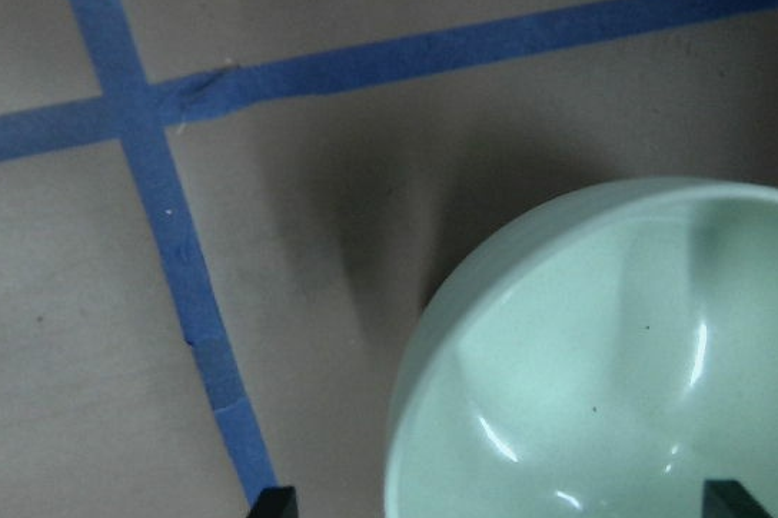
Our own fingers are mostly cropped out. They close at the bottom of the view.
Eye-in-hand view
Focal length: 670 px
Which way should the end effector shift to line up with the green bowl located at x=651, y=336, left or right? Answer: right
How far ahead of your fingertips is the green bowl, counting only the way the gripper faces in cm? Answer: 5.3 cm
